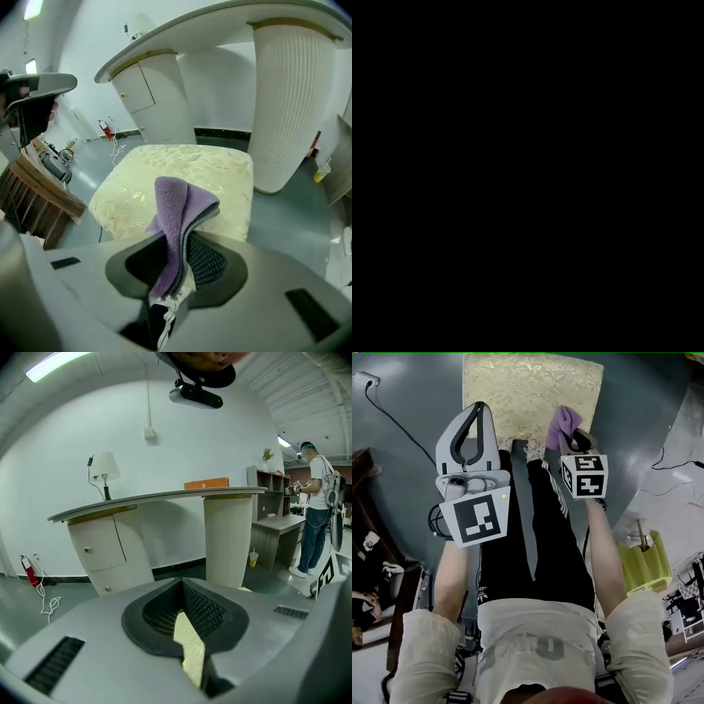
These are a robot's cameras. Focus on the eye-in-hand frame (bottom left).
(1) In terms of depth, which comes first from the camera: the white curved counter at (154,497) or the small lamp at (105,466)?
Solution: the white curved counter
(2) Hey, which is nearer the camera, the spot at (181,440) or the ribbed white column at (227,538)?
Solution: the ribbed white column at (227,538)
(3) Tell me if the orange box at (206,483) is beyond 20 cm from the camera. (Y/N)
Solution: Y
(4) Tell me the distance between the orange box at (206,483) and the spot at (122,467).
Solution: about 69.8 cm
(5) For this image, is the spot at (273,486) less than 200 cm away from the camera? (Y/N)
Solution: Y
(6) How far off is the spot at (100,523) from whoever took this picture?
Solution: about 36.7 cm
